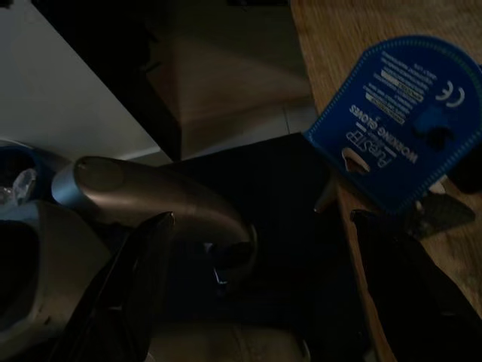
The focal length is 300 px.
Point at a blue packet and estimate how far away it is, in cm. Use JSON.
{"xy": [402, 120], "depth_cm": 13.7}
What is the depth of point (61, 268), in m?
0.272
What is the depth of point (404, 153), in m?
0.138
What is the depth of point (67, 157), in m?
1.052
